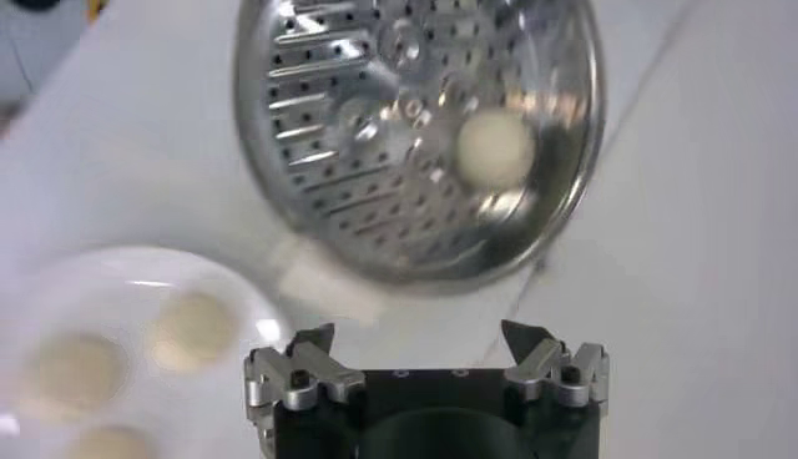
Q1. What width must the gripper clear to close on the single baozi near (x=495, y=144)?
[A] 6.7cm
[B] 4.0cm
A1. [A]

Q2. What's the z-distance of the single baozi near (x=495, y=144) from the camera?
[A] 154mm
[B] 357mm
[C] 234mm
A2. [B]

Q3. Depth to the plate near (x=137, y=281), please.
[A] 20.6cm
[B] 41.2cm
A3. [B]

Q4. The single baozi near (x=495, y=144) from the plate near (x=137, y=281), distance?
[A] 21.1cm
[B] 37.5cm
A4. [B]

